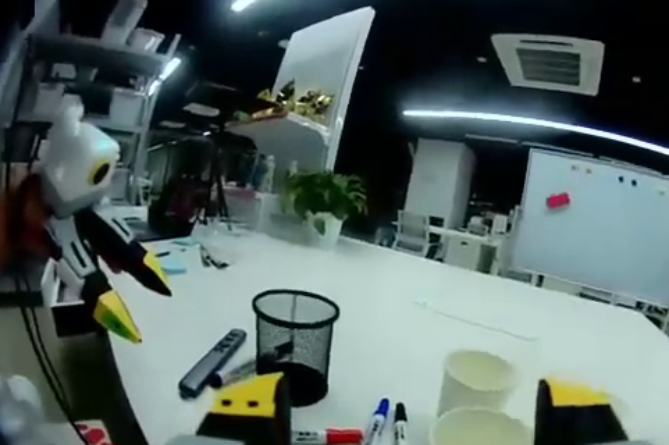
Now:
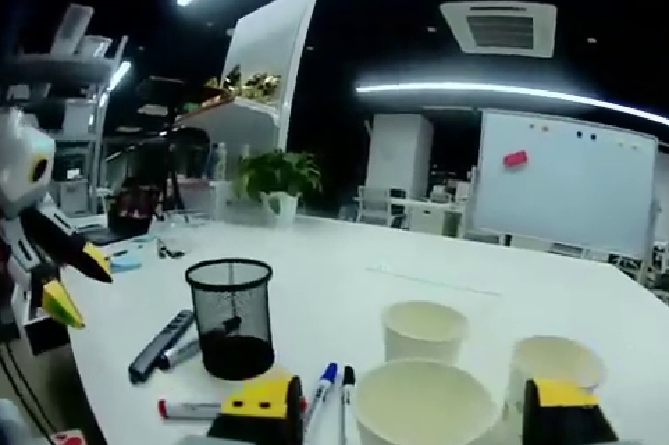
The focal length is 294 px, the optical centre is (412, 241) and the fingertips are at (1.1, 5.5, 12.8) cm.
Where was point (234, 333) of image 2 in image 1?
[286, 358]
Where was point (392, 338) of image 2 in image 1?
[450, 384]
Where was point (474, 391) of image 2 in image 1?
[523, 438]
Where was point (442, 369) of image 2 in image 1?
[500, 418]
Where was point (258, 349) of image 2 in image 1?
[311, 379]
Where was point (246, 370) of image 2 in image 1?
[299, 398]
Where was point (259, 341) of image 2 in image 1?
[313, 371]
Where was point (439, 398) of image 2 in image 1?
[492, 442]
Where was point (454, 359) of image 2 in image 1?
[501, 406]
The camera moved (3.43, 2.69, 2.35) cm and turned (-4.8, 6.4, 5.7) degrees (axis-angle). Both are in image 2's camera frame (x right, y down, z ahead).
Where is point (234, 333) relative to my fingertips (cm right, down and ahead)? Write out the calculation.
Match in image 1: (286, 358)
Lens distortion: too large to triangulate
Depth by eye ≈ 21.2 cm
Right of the camera ≈ -15.4 cm
Down from the camera ≈ 8.0 cm
Offset = (right, down, depth) - fingertips = (-15.4, 8.0, 21.2) - (1.1, 5.5, 12.8) = (-16.5, 2.5, 8.4) cm
Is that point where the fingertips would close? no
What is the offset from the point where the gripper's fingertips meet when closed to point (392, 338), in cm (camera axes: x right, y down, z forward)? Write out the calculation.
Match in image 1: (450, 384)
Lens distortion: too large to triangulate
Depth by eye ≈ 20.8 cm
Right of the camera ≈ -1.4 cm
Down from the camera ≈ 7.2 cm
Offset = (right, down, depth) - fingertips = (-1.4, 7.2, 20.8) - (1.1, 5.5, 12.8) = (-2.5, 1.7, 8.0) cm
Is that point where the fingertips would close? no
